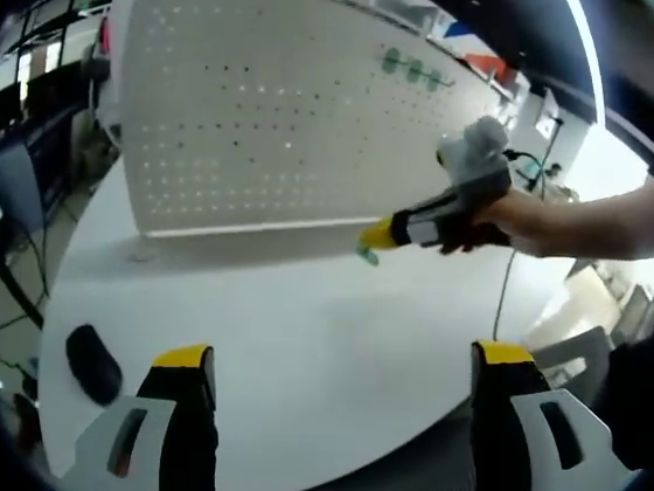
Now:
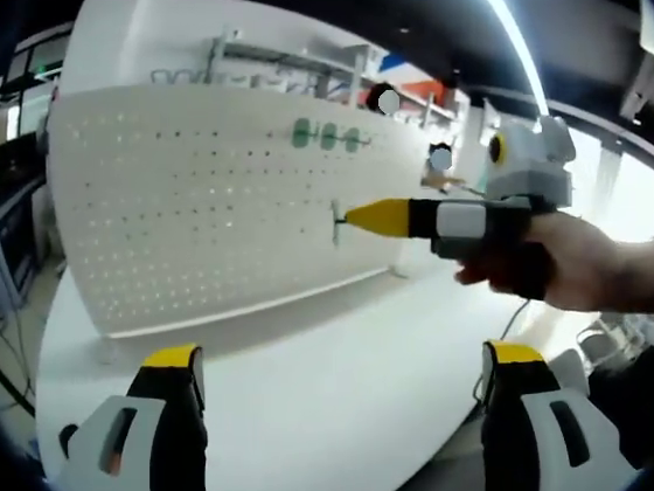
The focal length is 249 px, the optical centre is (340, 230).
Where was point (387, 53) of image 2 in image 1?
[454, 20]
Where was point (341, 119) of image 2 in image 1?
[428, 59]
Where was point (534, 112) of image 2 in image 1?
[591, 116]
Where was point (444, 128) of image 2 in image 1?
[501, 106]
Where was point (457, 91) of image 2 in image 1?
[519, 74]
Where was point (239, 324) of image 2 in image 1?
[292, 236]
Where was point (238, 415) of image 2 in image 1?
[279, 326]
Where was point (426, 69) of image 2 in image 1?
[492, 45]
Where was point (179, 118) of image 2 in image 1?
[278, 20]
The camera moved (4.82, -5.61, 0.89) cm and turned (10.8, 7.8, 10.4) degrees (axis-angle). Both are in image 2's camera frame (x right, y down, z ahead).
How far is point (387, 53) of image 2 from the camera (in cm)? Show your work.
In image 1: (454, 20)
Lens distortion: too large to triangulate
Estimated depth ≈ 310.9 cm
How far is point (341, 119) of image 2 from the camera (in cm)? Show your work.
In image 1: (428, 59)
Lens distortion: too large to triangulate
Estimated depth ≈ 38.0 cm
